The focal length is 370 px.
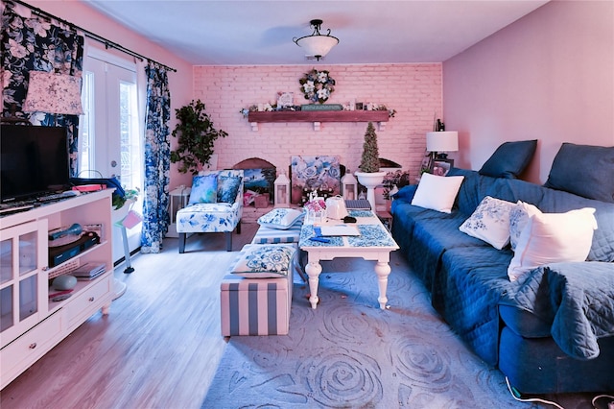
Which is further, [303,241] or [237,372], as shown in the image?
[303,241]

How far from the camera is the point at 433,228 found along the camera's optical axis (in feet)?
10.8

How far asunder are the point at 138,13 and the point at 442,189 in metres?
3.40

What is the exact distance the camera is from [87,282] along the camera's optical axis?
246 cm

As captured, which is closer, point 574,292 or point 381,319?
point 574,292

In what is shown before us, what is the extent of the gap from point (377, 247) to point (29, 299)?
2033 mm

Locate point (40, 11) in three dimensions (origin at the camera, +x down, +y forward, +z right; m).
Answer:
(-1.30, 2.52, -1.80)

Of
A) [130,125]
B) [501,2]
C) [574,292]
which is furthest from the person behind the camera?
[130,125]

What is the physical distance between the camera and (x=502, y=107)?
12.8 feet

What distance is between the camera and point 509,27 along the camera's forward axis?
3709 millimetres

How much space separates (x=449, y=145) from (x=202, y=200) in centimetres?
316

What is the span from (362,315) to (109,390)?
1575mm

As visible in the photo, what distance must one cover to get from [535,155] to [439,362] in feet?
7.53

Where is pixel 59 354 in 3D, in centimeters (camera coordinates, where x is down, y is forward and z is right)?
(86, 215, -142)

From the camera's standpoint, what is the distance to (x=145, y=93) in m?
4.05

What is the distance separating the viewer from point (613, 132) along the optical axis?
254 centimetres

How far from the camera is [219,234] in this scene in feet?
16.4

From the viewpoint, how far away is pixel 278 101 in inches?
220

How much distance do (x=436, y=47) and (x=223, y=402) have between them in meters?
4.52

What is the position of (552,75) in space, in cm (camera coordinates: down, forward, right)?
(-107, 311, 204)

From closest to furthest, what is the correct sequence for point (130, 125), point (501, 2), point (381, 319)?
point (381, 319) → point (501, 2) → point (130, 125)

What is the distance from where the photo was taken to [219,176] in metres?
4.83

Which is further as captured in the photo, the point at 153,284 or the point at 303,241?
the point at 153,284
